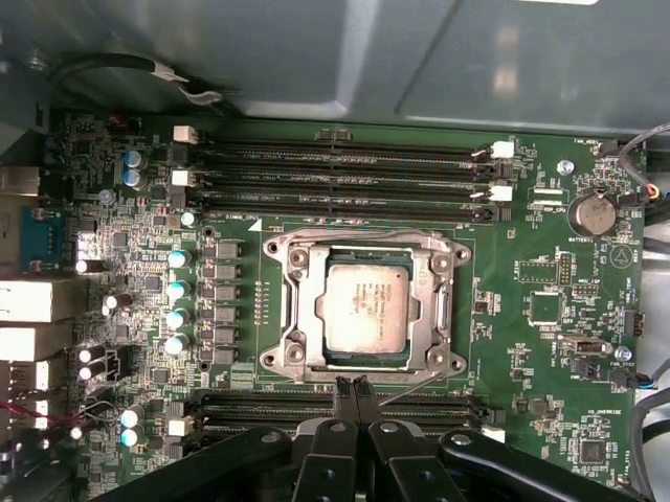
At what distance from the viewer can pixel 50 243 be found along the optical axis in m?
0.198

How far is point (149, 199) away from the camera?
8.11 inches

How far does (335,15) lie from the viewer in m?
0.123

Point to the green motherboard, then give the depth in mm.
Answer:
(544, 251), 214 mm

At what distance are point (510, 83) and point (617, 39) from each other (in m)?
0.038

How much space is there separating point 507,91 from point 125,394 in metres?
0.226

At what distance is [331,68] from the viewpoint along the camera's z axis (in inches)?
6.23

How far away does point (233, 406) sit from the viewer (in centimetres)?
20.5

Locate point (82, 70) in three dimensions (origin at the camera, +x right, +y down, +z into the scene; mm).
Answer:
(-89, -67, 146)

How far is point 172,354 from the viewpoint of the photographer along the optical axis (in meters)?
0.200

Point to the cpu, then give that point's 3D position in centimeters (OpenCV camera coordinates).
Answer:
(364, 316), at (1.6, 2.8, 20.3)

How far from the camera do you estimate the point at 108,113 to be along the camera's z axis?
185 millimetres

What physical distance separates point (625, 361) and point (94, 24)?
0.277 m

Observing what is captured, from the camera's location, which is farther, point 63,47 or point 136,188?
point 136,188

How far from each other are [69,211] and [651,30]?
24.3 centimetres

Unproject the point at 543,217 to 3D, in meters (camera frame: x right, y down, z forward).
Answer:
(0.109, -0.022, 0.213)

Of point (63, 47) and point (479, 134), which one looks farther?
point (479, 134)

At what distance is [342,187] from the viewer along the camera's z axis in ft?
0.673

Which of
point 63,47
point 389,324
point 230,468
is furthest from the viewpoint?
point 389,324
